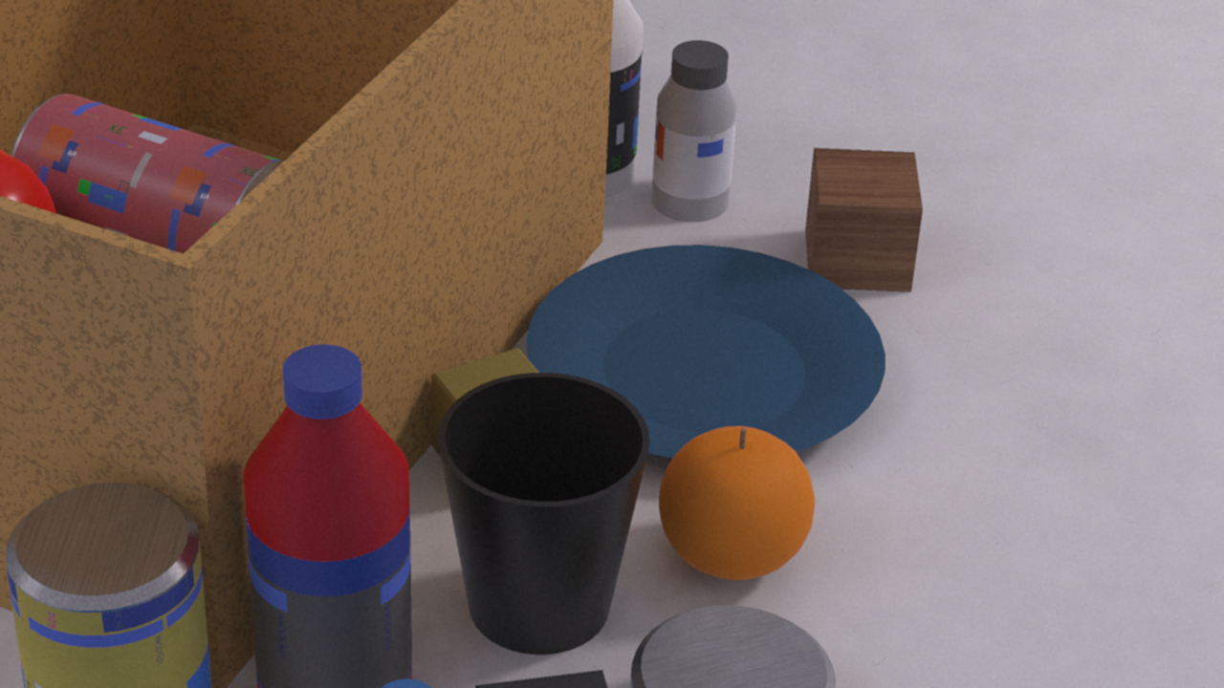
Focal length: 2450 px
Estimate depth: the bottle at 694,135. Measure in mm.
Looks like 1299 mm.

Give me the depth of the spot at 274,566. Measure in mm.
960 mm or so.

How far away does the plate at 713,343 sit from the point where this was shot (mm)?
The plate at 713,343 sits about 1239 mm away.

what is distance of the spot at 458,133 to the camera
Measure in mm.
1096 mm, roughly.

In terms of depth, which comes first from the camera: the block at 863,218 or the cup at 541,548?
I'd say the cup.

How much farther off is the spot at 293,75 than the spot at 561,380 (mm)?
275 mm, approximately.

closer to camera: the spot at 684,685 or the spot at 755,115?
Pretty sure it's the spot at 684,685.

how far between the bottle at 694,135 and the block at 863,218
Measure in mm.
Straight line: 105 mm.

